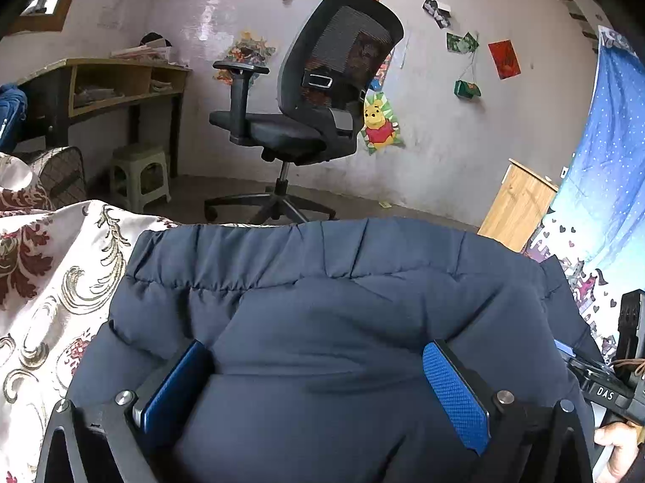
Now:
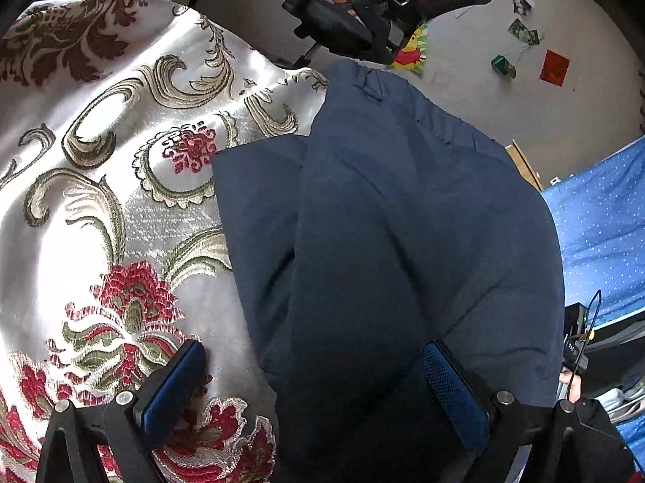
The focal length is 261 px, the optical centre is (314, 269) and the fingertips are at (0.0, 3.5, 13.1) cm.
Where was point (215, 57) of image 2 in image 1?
[109, 253]
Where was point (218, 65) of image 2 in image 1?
[111, 261]
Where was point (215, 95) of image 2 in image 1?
[112, 292]
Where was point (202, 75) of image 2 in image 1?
[98, 277]
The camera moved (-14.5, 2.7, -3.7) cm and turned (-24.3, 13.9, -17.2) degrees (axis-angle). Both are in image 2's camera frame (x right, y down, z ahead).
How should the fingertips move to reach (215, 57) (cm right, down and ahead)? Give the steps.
Match in image 1: (109, 253)
Lens distortion: too large to triangulate
Depth ≈ 15.2 cm
Right of the camera ≈ -8.4 cm
Down from the camera ≈ -17.9 cm
Offset = (right, down, depth) - fingertips = (-8.4, -17.9, 15.2) - (0.0, 3.5, 13.1) = (-8.4, -21.4, 2.1) cm
Between the fingers? no
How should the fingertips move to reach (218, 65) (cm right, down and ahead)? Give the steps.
Match in image 1: (111, 261)
Lens distortion: too large to triangulate
Depth ≈ 15.4 cm
Right of the camera ≈ -7.9 cm
Down from the camera ≈ -16.9 cm
Offset = (right, down, depth) - fingertips = (-7.9, -16.9, 15.4) - (0.0, 3.5, 13.1) = (-7.9, -20.4, 2.3) cm
Between the fingers? no
